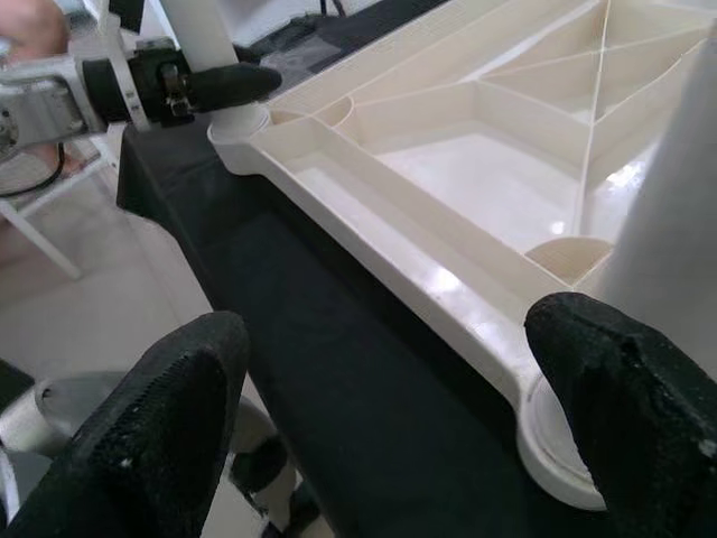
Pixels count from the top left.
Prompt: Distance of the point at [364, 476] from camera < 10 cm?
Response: no

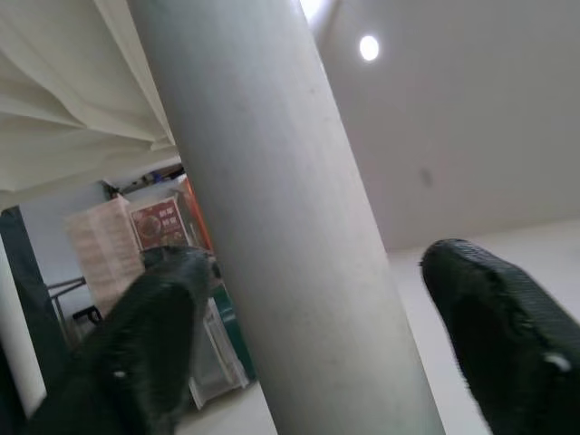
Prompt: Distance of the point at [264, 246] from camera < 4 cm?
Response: no

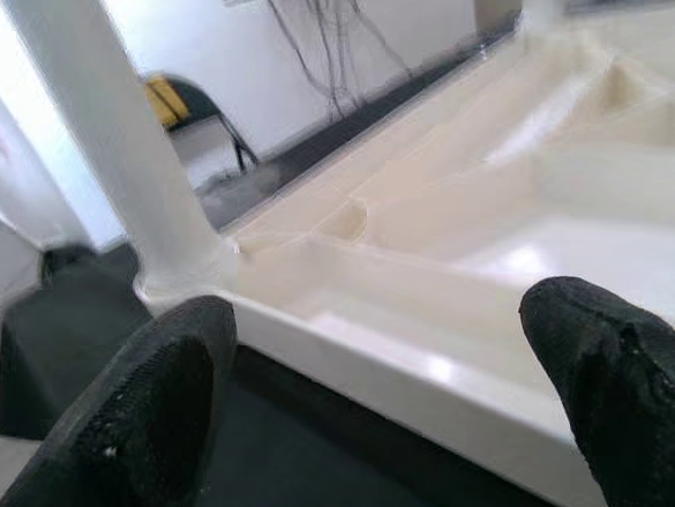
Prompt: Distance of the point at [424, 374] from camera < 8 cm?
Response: no

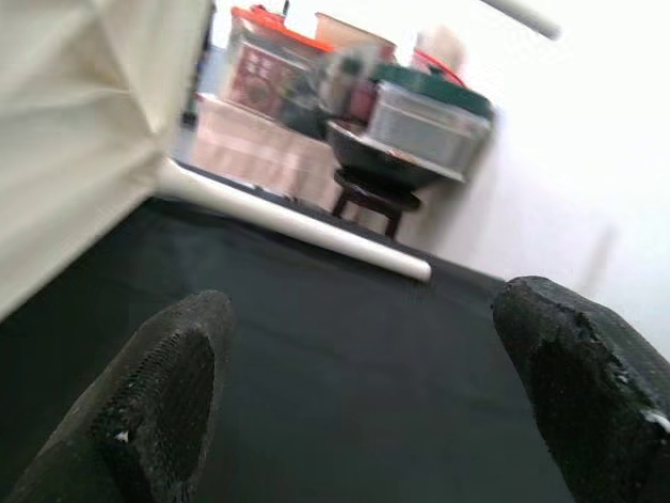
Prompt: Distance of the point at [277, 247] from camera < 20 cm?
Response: no

